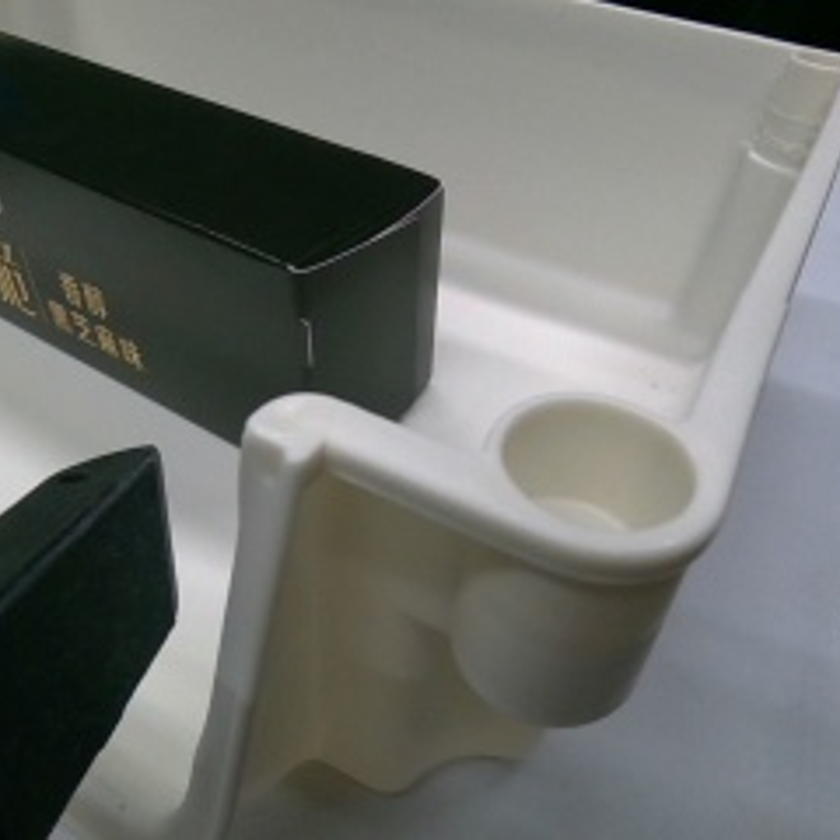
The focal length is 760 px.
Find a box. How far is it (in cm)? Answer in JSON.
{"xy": [92, 225], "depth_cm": 15.4}
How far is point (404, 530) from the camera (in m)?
0.067
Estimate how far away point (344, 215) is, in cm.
14.6
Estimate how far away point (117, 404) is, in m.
0.182
